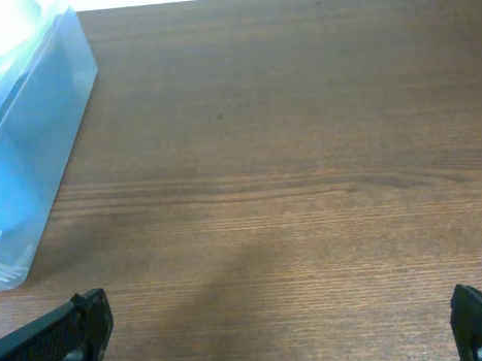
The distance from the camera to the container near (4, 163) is 22 cm.
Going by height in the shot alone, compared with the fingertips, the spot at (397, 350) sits lower.
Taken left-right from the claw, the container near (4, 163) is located 18 cm left.
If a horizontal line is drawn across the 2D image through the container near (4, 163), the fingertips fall below it.
